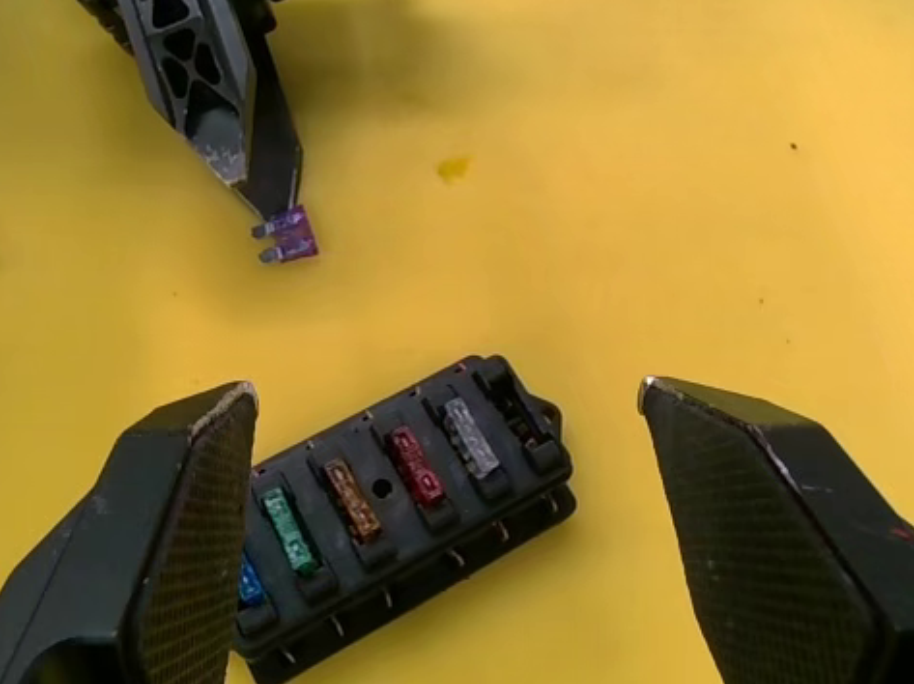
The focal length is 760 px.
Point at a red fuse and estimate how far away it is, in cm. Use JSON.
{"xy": [426, 487], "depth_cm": 17.8}
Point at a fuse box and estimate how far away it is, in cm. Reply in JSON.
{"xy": [377, 513], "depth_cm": 18.2}
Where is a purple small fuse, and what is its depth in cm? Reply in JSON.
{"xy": [292, 236], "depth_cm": 22.9}
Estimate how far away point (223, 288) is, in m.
0.226
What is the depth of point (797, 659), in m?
0.069
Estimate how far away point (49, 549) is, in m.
0.066
